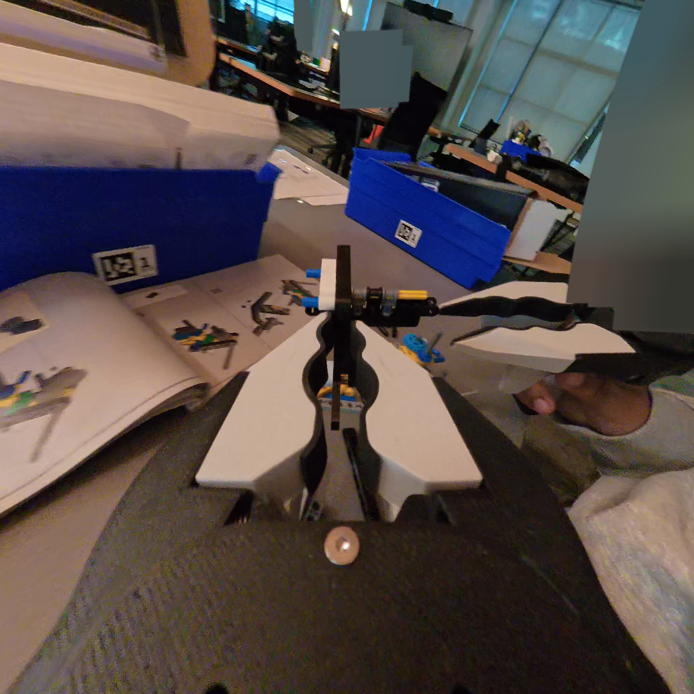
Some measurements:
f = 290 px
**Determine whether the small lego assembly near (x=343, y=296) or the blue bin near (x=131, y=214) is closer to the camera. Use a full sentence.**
In the depth comparison of the small lego assembly near (x=343, y=296) and the blue bin near (x=131, y=214), the closer one is the small lego assembly.

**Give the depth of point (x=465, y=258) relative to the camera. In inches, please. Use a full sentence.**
The distance between the lens and point (x=465, y=258) is 17.5 inches.

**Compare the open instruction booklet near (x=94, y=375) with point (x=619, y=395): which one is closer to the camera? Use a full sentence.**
For the open instruction booklet near (x=94, y=375) versus point (x=619, y=395), closer to the camera is the open instruction booklet near (x=94, y=375).

